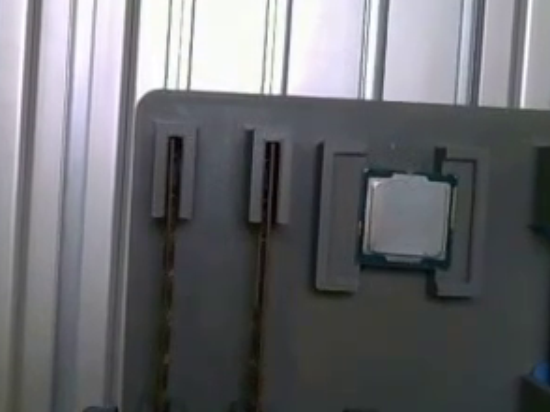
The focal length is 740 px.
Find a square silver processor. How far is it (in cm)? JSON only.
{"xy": [408, 208], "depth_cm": 28.2}
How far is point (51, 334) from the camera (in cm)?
30.2
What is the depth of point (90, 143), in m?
0.300
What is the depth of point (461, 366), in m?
0.295
